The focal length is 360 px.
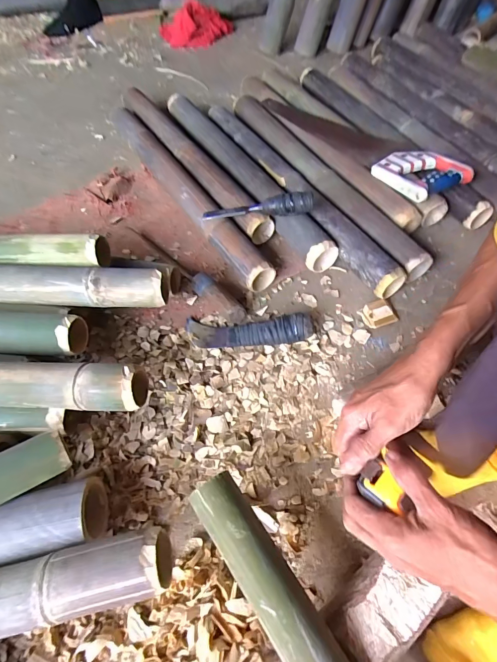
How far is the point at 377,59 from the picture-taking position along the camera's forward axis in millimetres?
893

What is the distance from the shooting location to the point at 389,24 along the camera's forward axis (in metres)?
0.968

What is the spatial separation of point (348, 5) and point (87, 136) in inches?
29.28

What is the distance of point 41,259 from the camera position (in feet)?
1.798

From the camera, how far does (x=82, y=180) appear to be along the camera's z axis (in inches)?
32.85

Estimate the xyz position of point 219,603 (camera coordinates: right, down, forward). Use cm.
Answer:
(-3.2, 30.3, 39.5)

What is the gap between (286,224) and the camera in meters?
0.637

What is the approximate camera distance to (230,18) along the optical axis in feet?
4.030

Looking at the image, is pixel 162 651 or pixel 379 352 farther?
pixel 379 352

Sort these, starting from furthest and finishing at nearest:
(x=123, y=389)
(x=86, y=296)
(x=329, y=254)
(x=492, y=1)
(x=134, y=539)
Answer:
(x=492, y=1), (x=329, y=254), (x=86, y=296), (x=123, y=389), (x=134, y=539)

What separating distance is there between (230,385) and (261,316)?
13.3cm

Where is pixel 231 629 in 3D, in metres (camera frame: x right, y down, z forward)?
(-0.018, 0.319, 0.379)

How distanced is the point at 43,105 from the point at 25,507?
1220 mm

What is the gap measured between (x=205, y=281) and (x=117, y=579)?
0.418 m

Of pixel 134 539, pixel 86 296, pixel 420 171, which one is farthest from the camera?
pixel 420 171

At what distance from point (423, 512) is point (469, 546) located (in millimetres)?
32

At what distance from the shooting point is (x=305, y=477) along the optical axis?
47.0 centimetres

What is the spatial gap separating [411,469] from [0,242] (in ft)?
2.075

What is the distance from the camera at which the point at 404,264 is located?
0.581 m

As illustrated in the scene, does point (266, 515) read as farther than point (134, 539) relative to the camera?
Yes

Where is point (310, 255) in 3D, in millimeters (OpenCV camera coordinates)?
(107, -129, 610)

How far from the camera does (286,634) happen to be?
0.316 meters
